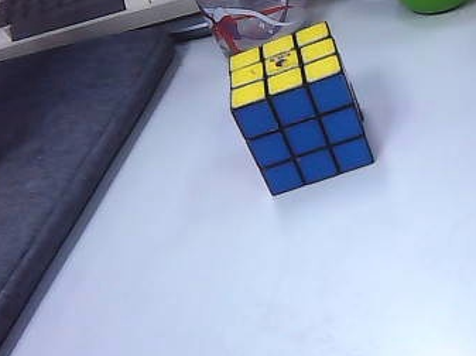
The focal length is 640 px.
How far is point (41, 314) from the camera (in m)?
0.322
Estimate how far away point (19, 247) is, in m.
0.335
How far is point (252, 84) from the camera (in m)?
0.318
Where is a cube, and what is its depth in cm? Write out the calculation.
Location: (293, 105)
Edge pixels: (270, 42), (321, 179)
Apparent size = √((321 - 270)² + (179 - 42)²) = 146 px
Real size ≈ 7.7 cm
Depth = focal length × real size / apparent size = 640 × 7.7 / 146 = 33.8 cm
